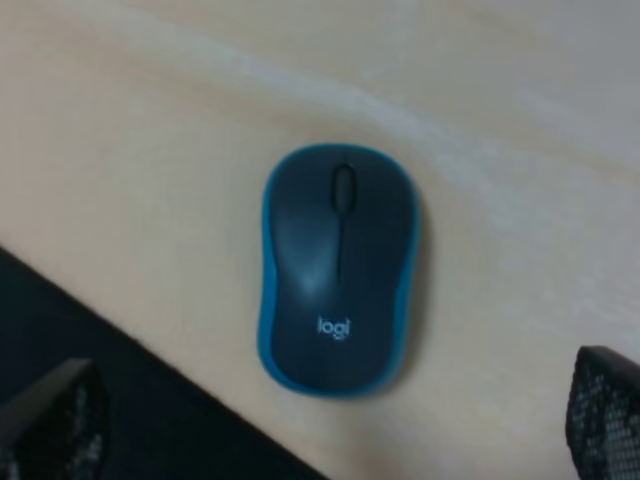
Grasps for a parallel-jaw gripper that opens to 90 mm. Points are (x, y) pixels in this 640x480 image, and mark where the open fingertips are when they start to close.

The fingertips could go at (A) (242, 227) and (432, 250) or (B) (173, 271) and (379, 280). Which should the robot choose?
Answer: A

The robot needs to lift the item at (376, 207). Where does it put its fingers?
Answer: [[235, 259], [439, 268]]

